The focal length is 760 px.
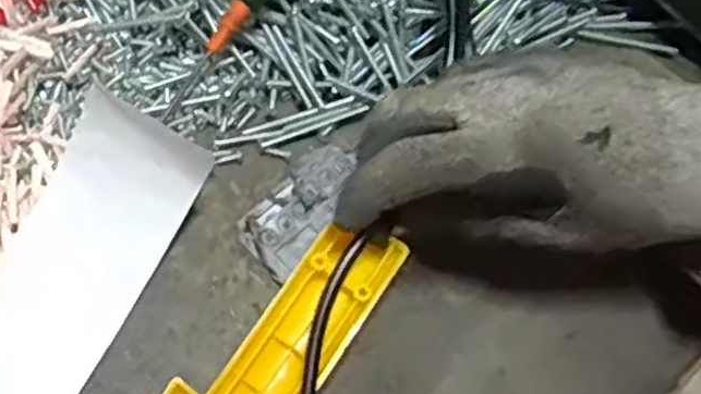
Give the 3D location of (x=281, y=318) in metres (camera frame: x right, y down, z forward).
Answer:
(-0.029, 0.050, 0.317)

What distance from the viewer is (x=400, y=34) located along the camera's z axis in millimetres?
389

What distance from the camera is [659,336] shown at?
0.38 metres

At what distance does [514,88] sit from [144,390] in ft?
0.62

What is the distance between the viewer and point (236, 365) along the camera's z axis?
0.30 meters

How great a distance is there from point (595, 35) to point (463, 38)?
10.6cm

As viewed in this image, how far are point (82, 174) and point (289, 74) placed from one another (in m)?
0.11

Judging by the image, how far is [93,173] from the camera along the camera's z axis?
0.33 meters

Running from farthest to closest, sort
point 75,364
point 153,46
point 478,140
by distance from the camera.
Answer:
point 153,46, point 75,364, point 478,140

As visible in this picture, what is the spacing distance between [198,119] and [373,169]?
116 mm

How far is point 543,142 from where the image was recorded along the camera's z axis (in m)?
0.28

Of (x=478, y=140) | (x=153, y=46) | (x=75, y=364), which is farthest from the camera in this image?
(x=153, y=46)

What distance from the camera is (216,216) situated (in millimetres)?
352

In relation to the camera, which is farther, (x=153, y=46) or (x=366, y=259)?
(x=153, y=46)

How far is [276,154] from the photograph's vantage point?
1.206ft

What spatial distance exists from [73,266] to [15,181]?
48 millimetres

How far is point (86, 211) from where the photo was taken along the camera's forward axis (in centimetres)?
32.6

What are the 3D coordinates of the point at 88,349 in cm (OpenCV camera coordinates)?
(-11.2, 6.6, 31.6)

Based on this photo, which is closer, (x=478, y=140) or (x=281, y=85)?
(x=478, y=140)

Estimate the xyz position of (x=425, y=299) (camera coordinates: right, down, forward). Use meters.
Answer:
(0.031, 0.045, 0.360)

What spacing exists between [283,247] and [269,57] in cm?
9.4

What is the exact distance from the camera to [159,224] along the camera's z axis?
1.074ft
